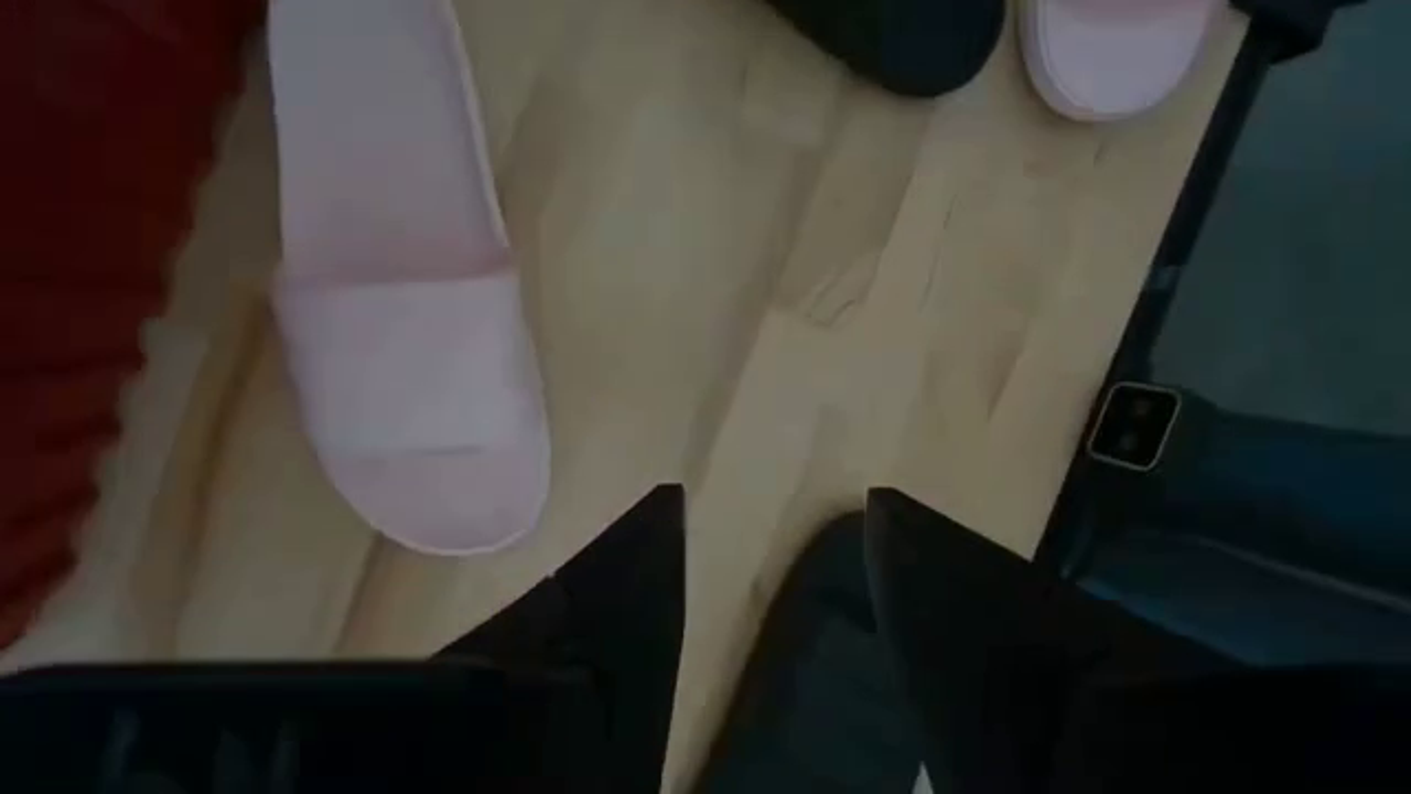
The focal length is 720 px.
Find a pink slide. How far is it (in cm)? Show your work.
Pixel: (408, 351)
Opposite edges: (274, 299), (509, 249)
Apparent size = √((509 − 274)² + (299 − 249)²) = 240 px
Real size ≈ 9.0 cm
Distance from the camera = focal length × real size / apparent size = 720 × 9.0 / 240 = 27.0 cm
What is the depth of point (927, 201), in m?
0.365
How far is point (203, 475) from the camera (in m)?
0.318
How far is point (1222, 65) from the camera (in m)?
0.386
